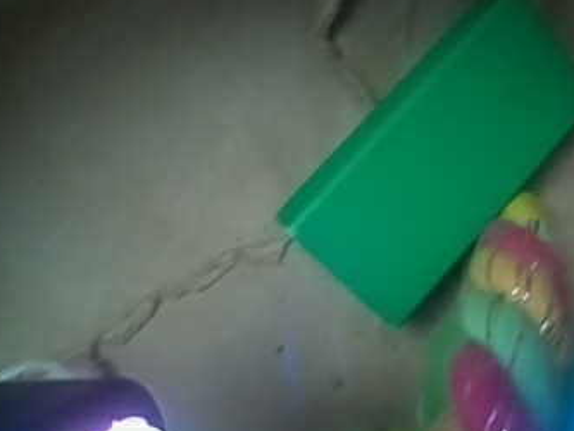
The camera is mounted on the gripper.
quick q: pixel 519,85 farther from cam than pixel 343,97? Answer yes or no. no
camera to pixel 31,138 distance pls
I need it in cm. Use a full sentence. Measured from the camera, pixel 31,138 is 12.9 centimetres away.
How far from the camera would you say pixel 123,28 is (cm)? Use a full sentence. The distance from the camera to pixel 123,28 is 12.7 centimetres.
Pixel 519,85 and pixel 123,28: distance (cm)? Use a full sentence. The 3D distance between pixel 519,85 and pixel 123,28 comes to 8.4 centimetres.
Measure how far pixel 31,138 and pixel 323,335 are from each other. I need it in cm. Use a full sentence. Going straight from pixel 31,138 to pixel 323,335 covers 7.7 centimetres.
Estimate depth: pixel 323,335. I need it in cm. Use a full sentence. The z-distance from the camera to pixel 323,335 is 12.5 centimetres.
quick q: pixel 399,393 under 6.8 centimetres from the cam? Answer yes or no. no
Pixel 250,11 is how far from the camera (cm)? Use a full sentence. From where the picture was taken, pixel 250,11 is about 12.5 centimetres away.
